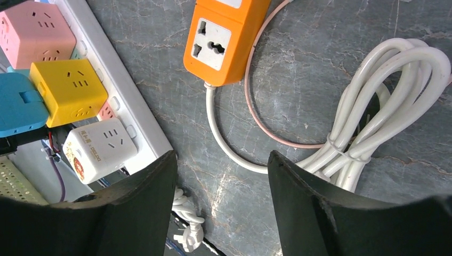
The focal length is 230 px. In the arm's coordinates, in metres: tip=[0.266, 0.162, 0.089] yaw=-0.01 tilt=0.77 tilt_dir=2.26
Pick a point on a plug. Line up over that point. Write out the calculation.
Plug: pixel (228, 20)
Where the gripper would land: (270, 122)
Error right in the image ~ -0.026 m
Error up in the image ~ 0.086 m
Image right, in the arm's axes = (cos(yaw), sin(yaw)) = (cos(-0.01), sin(-0.01)) = (1.000, -0.010)
Image up, in the arm's axes = (-sin(yaw), cos(yaw)) = (0.010, 1.000)
Move = error right * image right + error up * image up = -0.026 * (1.000, -0.010) + 0.086 * (0.010, 1.000) = (-0.025, 0.086) m
New position = tip + move = (0.266, 0.162) + (-0.025, 0.086) = (0.241, 0.248) m
Length of the move = sqrt((-0.025)**2 + 0.086**2) = 0.090 m
Already lined up (within 0.02 m)? 0.090 >= 0.02, so no
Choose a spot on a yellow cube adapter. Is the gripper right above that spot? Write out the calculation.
Yellow cube adapter: pixel (66, 82)
Where the gripper would land: (270, 122)
Error right in the image ~ -0.222 m
Error up in the image ~ 0.030 m
Image right, in the arm's axes = (cos(yaw), sin(yaw)) = (cos(-0.01), sin(-0.01)) = (1.000, -0.010)
Image up, in the arm's axes = (-sin(yaw), cos(yaw)) = (0.010, 1.000)
Move = error right * image right + error up * image up = -0.222 * (1.000, -0.010) + 0.030 * (0.010, 1.000) = (-0.222, 0.032) m
New position = tip + move = (0.266, 0.162) + (-0.222, 0.032) = (0.044, 0.194) m
Length of the move = sqrt((-0.222)**2 + 0.032**2) = 0.224 m
Lined up (within 0.02 m)? 0.224 >= 0.02, so no
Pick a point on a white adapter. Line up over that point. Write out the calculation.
White adapter: pixel (99, 146)
Where the gripper would land: (270, 122)
Error right in the image ~ -0.173 m
Error up in the image ~ -0.039 m
Image right, in the arm's axes = (cos(yaw), sin(yaw)) = (cos(-0.01), sin(-0.01)) = (1.000, -0.010)
Image up, in the arm's axes = (-sin(yaw), cos(yaw)) = (0.010, 1.000)
Move = error right * image right + error up * image up = -0.173 * (1.000, -0.010) + (-0.039) * (0.010, 1.000) = (-0.173, -0.037) m
New position = tip + move = (0.266, 0.162) + (-0.173, -0.037) = (0.093, 0.125) m
Length of the move = sqrt((-0.173)**2 + (-0.037)**2) = 0.177 m
Already lined up (within 0.02 m)? 0.177 >= 0.02, so no
